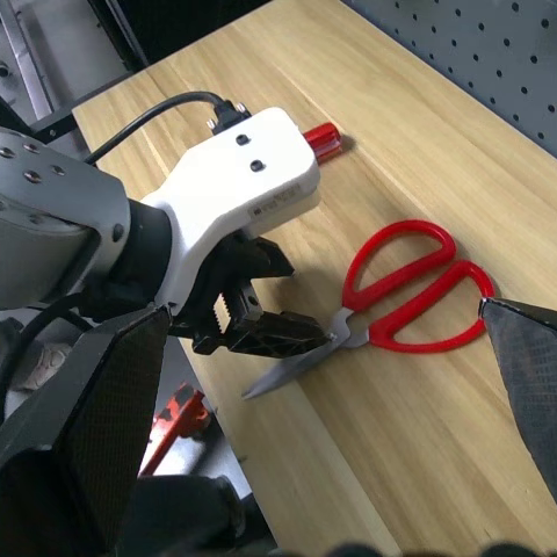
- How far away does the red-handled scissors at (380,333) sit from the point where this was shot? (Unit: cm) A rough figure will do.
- 28 cm.
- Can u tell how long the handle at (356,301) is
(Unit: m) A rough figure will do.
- 0.08 m.
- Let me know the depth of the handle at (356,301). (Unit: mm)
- 297 mm.
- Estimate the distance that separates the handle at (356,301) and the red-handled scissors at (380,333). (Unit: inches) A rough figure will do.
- 1 in.
